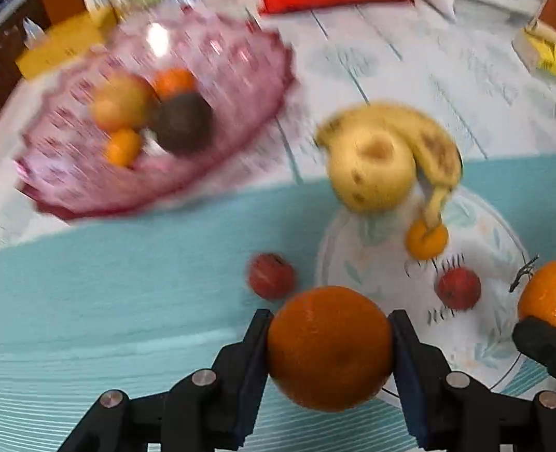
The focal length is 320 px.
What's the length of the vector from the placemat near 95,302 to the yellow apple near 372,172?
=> 239 millimeters.
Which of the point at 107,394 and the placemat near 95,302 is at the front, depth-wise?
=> The point at 107,394.
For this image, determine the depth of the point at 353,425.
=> 182 millimeters.
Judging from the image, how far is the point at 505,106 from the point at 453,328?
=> 323 millimeters.
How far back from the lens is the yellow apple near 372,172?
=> 211 millimeters.
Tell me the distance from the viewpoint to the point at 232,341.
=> 213 millimeters.
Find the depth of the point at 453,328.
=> 208 millimeters.
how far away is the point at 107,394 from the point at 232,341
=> 149 millimeters.
